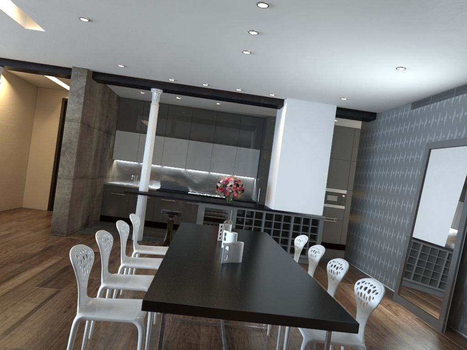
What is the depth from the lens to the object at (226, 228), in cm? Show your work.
Edge pixels: (224, 221), (221, 240)
True span across the view ≈ 21.7 cm
Span in pixels = √((224 - 221)² + (240 - 221)²) = 19 px
Focal length ≈ 400 px
Distance from the camera = focal length · true span / span in pixels = 400 · 21.7 / 19 = 456.8 cm
